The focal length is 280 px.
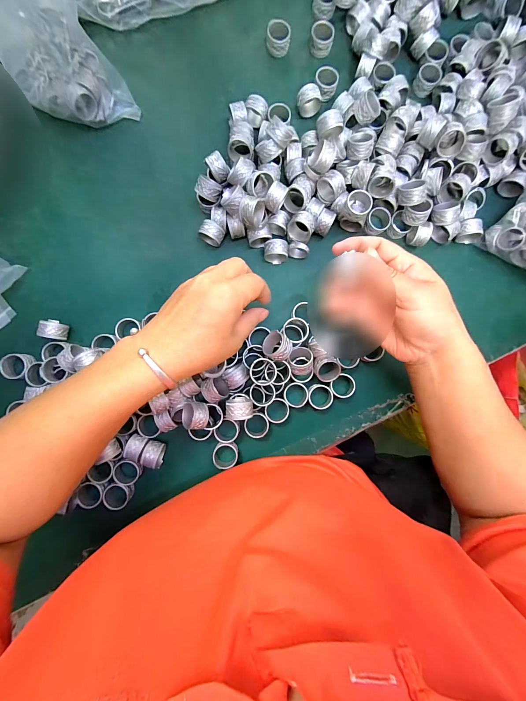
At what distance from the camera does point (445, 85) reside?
33.3cm

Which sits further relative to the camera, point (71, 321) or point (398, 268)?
point (71, 321)

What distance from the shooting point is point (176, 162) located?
33.5 cm

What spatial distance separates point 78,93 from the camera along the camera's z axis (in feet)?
0.958

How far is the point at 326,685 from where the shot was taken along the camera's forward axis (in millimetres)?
116

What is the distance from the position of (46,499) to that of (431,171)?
0.461 metres

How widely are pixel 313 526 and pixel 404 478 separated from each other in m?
0.219

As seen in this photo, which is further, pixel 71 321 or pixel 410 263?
pixel 71 321

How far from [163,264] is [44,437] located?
0.216 m

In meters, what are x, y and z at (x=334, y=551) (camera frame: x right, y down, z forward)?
(0.048, 0.136, 0.191)

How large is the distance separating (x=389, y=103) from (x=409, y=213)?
0.139 m

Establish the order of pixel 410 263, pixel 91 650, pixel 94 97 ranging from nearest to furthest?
pixel 91 650 < pixel 410 263 < pixel 94 97

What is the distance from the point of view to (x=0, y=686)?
0.129 meters

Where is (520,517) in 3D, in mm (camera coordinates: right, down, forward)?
(207, 134, 227)

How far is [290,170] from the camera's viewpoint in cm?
31.9

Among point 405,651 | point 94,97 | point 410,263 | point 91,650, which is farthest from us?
point 94,97

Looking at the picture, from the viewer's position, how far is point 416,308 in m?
0.219

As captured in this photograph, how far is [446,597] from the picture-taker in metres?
0.161

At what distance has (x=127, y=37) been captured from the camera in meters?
0.339

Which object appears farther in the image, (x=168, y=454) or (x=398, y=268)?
(x=168, y=454)

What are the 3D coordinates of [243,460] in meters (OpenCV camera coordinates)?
(-0.022, 0.125, 0.321)

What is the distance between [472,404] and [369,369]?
10.8cm

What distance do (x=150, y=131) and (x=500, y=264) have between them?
1.476ft
